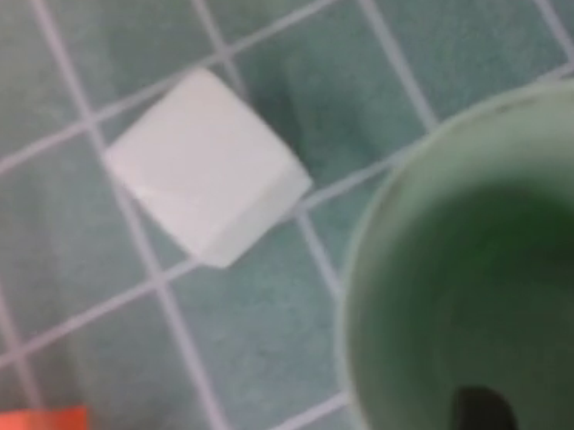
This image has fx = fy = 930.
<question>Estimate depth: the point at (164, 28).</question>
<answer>The camera is 271 millimeters from the point at (164, 28).</answer>
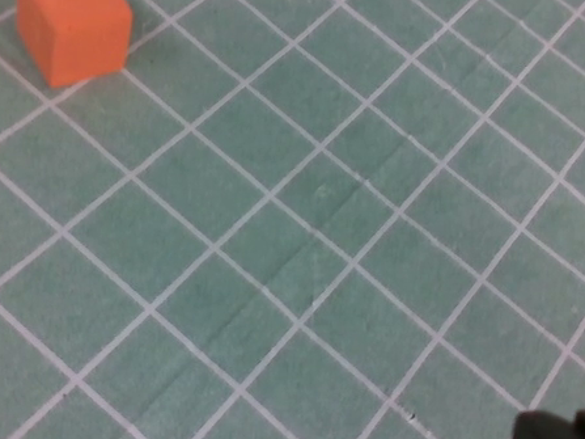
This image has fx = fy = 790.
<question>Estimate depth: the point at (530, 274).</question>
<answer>The camera is 383 millimeters from the point at (530, 274).</answer>
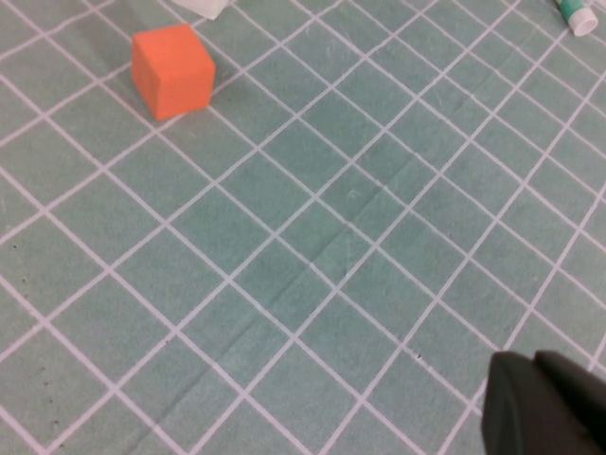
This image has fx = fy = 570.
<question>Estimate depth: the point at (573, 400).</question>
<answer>The camera is 92 millimeters from the point at (573, 400).</answer>
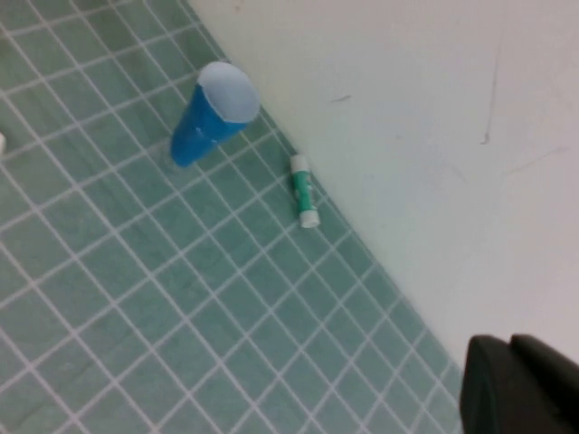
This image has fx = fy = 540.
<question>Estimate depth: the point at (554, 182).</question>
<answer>The camera is 488 millimeters from the point at (554, 182).</answer>
